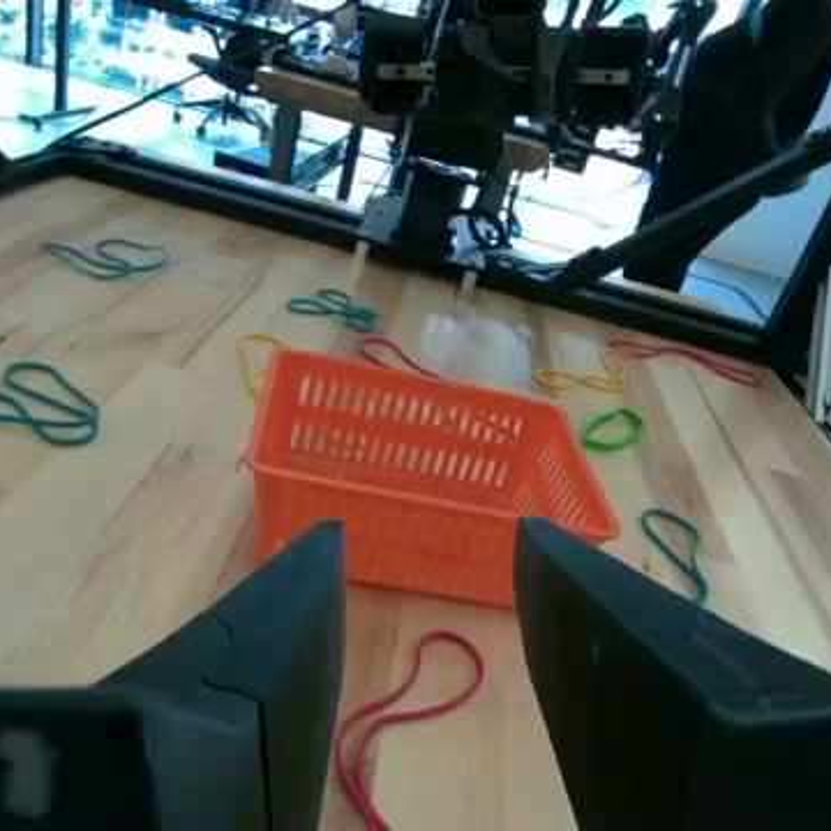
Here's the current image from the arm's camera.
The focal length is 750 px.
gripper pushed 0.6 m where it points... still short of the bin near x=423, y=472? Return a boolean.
false
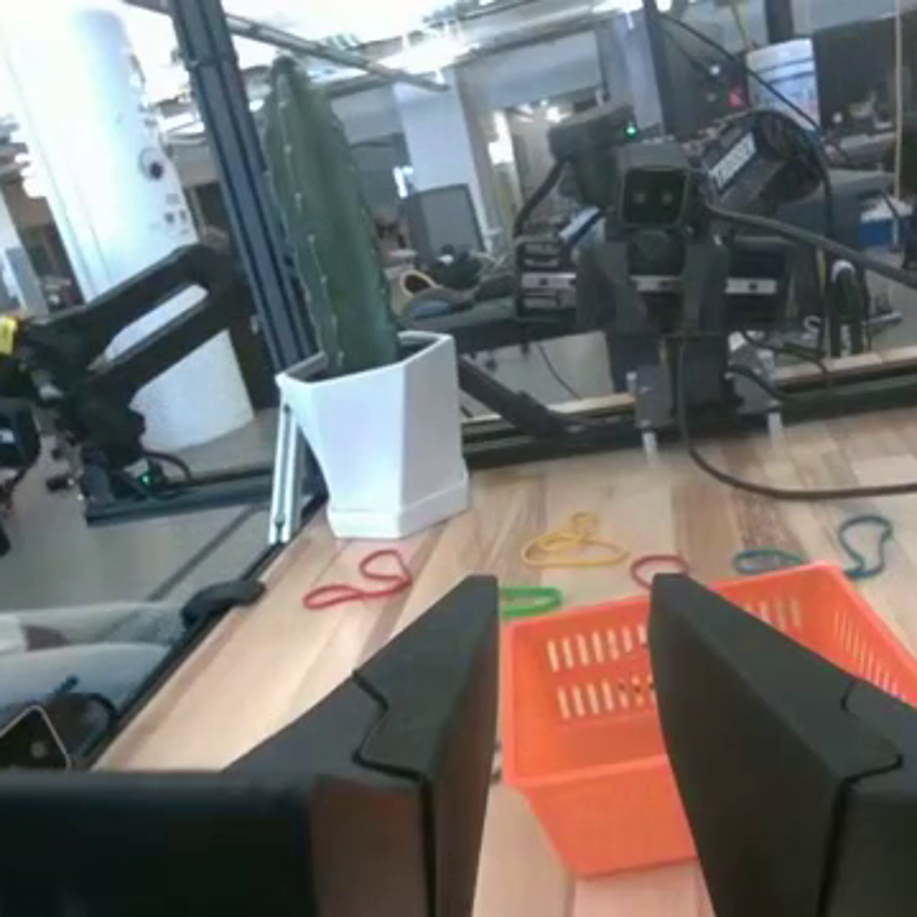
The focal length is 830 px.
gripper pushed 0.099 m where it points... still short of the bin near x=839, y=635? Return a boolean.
true
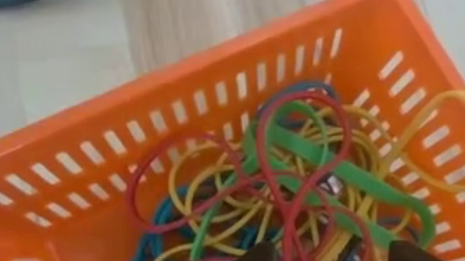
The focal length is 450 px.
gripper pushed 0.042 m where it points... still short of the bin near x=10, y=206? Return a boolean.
false
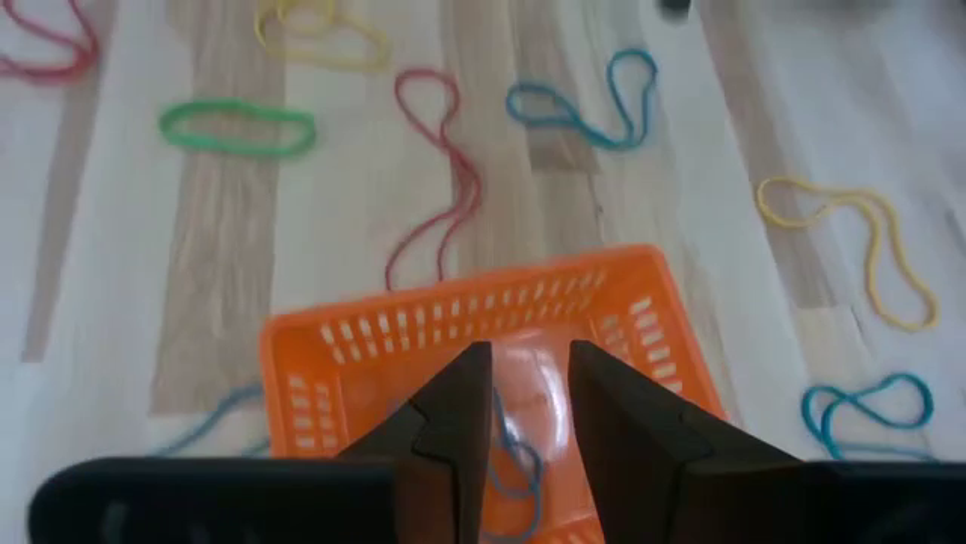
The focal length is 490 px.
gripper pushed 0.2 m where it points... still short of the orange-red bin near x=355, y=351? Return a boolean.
false
